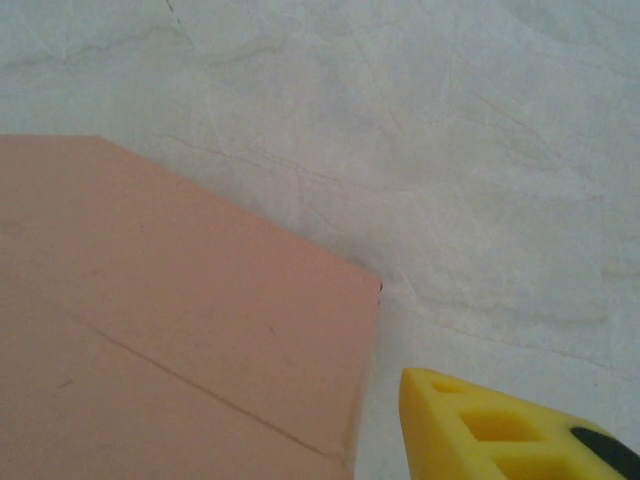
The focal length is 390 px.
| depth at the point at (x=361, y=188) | 8 inches. |
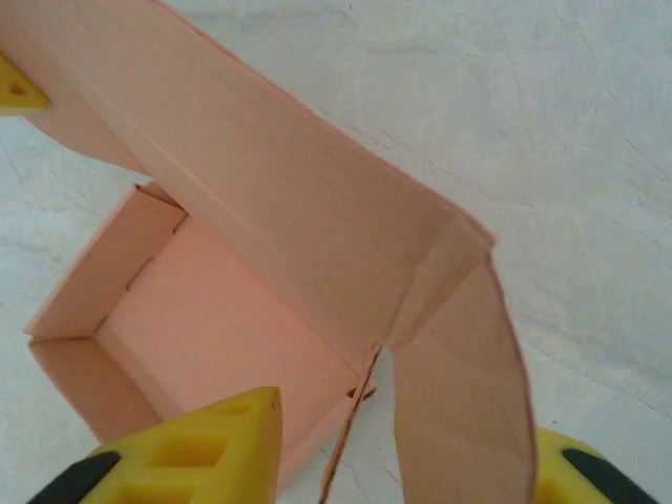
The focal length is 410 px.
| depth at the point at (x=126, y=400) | 9 inches. |
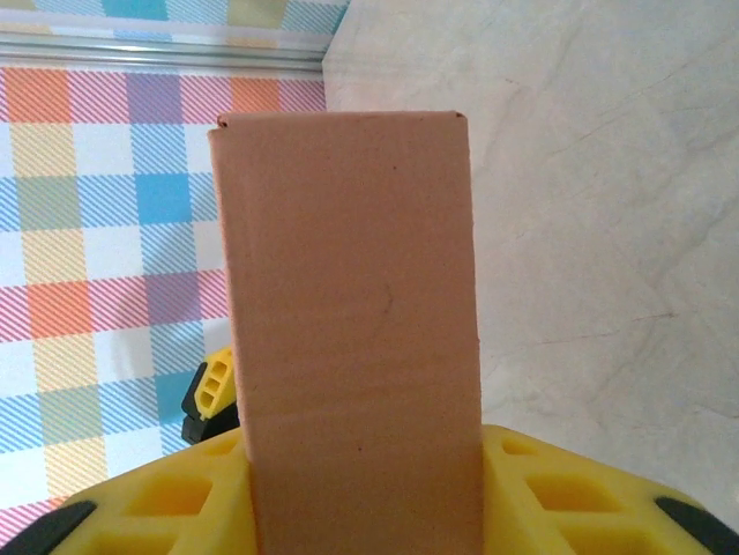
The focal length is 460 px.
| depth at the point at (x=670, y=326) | 9 inches. |
